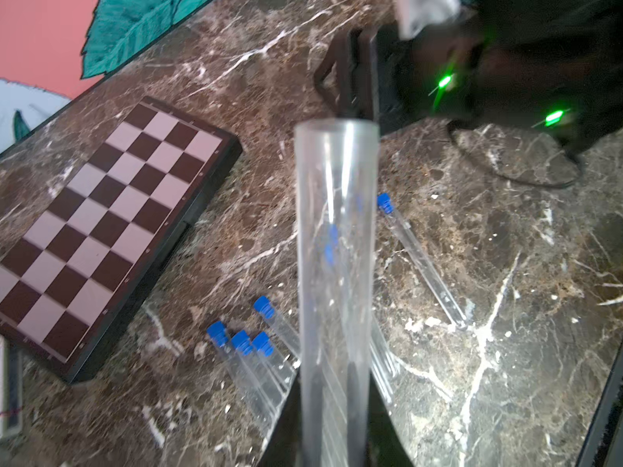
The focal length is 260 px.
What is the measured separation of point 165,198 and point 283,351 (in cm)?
20.4

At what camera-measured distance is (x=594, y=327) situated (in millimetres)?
254

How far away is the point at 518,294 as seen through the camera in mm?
270

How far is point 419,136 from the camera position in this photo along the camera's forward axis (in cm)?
34.0

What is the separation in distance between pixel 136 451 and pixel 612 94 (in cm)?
40.0

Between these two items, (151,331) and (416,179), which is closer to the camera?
(151,331)

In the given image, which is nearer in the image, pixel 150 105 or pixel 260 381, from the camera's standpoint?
pixel 260 381

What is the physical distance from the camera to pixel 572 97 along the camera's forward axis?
0.10 meters

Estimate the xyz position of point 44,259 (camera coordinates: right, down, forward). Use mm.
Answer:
(-276, 25, 292)

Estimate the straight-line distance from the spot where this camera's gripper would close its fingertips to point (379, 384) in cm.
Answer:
19.3

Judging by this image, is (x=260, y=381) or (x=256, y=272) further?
(x=256, y=272)

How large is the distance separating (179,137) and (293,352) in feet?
0.89

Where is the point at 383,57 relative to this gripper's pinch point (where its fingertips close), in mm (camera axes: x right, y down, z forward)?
(41, -154, 67)

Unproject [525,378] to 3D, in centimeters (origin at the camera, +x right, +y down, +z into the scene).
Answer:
(21.0, 13.2, 24.6)

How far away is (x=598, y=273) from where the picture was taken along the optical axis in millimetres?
269

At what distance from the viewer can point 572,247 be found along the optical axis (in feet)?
0.92

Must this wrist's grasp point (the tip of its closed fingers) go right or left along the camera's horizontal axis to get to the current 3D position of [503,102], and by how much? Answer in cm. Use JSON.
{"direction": "right", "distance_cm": 8.6}

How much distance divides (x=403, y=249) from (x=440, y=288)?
0.06 meters

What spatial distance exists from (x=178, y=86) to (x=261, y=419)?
42.3 cm

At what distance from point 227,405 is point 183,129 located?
297 mm

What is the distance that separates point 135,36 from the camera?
43.7 cm

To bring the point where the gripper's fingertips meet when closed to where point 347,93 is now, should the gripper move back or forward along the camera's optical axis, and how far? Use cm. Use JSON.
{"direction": "forward", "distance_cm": 8.4}

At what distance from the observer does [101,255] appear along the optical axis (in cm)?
28.9

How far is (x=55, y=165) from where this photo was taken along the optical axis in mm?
365

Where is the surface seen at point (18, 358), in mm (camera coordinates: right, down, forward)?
(-295, 118, 289)
